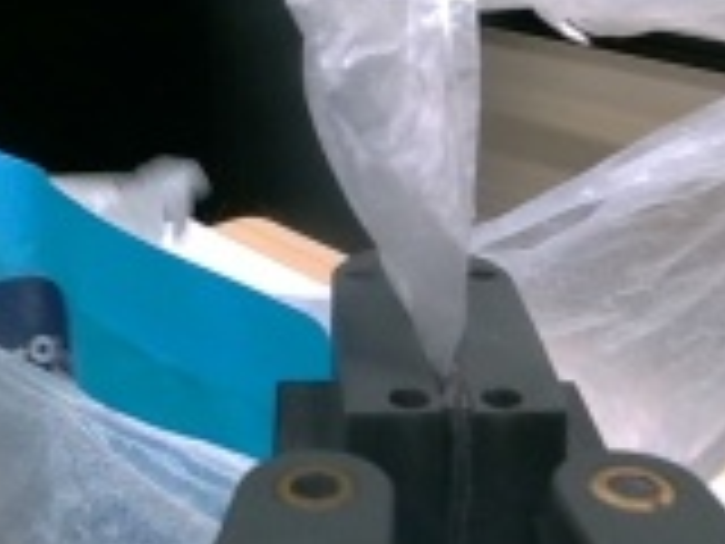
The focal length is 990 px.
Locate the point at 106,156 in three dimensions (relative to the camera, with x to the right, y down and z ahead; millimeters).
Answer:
(-477, -215, 1814)

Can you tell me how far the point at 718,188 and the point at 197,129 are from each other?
71.61 inches

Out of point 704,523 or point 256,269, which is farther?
point 256,269

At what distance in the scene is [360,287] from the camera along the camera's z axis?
11.0cm

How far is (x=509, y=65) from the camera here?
1.86 m

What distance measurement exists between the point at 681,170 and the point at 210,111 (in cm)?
176.5

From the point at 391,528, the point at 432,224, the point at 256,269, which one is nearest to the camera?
the point at 391,528

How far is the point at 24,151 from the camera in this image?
1.70m

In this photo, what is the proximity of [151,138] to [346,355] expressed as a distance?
6.038 feet

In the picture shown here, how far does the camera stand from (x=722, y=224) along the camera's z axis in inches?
5.62

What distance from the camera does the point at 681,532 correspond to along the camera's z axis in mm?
67

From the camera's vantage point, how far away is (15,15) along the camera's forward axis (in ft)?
5.24

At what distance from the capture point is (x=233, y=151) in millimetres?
1846

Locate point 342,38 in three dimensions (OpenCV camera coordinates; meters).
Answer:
(-0.002, -0.025, 0.103)

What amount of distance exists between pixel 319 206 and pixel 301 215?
45 millimetres

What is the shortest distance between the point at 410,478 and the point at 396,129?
0.04 m

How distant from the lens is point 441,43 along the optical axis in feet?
0.32

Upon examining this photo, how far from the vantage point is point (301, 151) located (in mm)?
1800

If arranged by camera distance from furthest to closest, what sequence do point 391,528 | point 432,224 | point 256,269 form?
point 256,269 > point 432,224 > point 391,528

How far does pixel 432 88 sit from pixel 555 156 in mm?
1801

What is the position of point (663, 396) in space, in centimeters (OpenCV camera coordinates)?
(4.3, 1.8, 14.1)

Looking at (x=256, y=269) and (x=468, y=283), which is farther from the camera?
(x=256, y=269)

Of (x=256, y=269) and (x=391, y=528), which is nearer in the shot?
(x=391, y=528)
